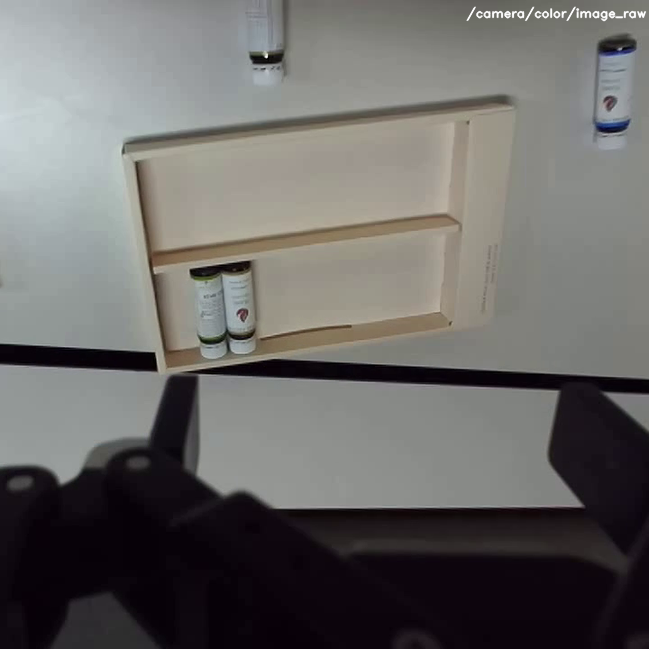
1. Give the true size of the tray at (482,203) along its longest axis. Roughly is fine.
290 mm
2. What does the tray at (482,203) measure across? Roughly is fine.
191 mm
